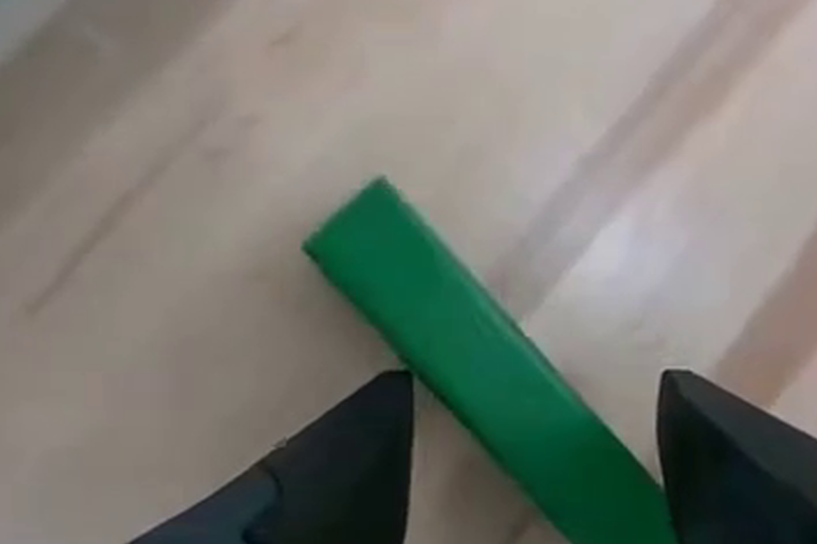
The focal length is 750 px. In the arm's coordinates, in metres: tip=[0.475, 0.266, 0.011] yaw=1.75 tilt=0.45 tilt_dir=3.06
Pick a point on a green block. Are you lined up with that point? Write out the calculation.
Green block: pixel (495, 399)
Going straight down, the gripper lands at: (544, 408)
Offset right in the picture ≈ -0.008 m
Offset up in the picture ≈ 0.001 m
Picture right, in the arm's axes = (cos(yaw), sin(yaw)) = (cos(1.75), sin(1.75)) = (-0.178, 0.984)
Picture up, in the arm's axes = (-sin(yaw), cos(yaw)) = (-0.984, -0.178)
Move = offset right × picture right + offset up × picture up = -0.008 × (-0.178, 0.984) + 0.001 × (-0.984, -0.178) = (0.000, -0.008) m
New position = tip + move = (0.475, 0.266) + (0.000, -0.008) = (0.475, 0.258) m
Length of the move = √(0.000² + (-0.008)²) = 0.008 m
Lined up (within 0.02 m)? 0.008 < 0.02, so yes
